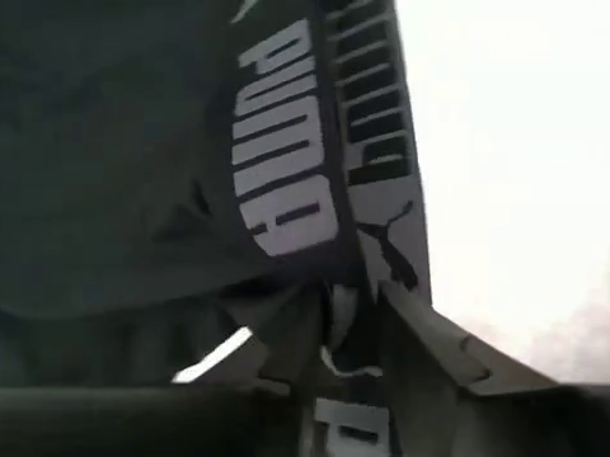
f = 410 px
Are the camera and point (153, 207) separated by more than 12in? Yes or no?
No
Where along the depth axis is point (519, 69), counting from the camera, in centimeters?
It's about 16.7cm away.
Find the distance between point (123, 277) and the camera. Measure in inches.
Its depth is about 7.3in.
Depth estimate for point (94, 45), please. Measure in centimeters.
About 17.8cm from the camera.
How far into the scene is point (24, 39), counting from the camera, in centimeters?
18.0cm from the camera.
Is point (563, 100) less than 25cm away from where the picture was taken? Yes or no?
Yes
